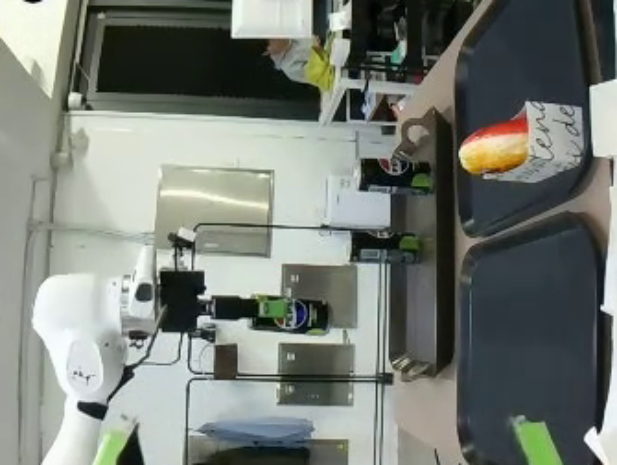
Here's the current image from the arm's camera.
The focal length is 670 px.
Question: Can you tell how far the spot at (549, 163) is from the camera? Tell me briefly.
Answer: The spot at (549, 163) appears at a camera distance of 53.1 centimeters.

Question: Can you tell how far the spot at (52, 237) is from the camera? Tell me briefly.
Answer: The spot at (52, 237) appears at a camera distance of 408.0 centimeters.

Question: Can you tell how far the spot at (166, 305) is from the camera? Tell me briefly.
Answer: The spot at (166, 305) appears at a camera distance of 84.3 centimeters.

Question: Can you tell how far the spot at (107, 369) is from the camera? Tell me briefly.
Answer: The spot at (107, 369) appears at a camera distance of 83.2 centimeters.

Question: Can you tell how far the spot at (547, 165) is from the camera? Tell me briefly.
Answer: The spot at (547, 165) appears at a camera distance of 53.9 centimeters.

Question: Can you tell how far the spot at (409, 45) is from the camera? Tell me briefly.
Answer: The spot at (409, 45) appears at a camera distance of 286.2 centimeters.

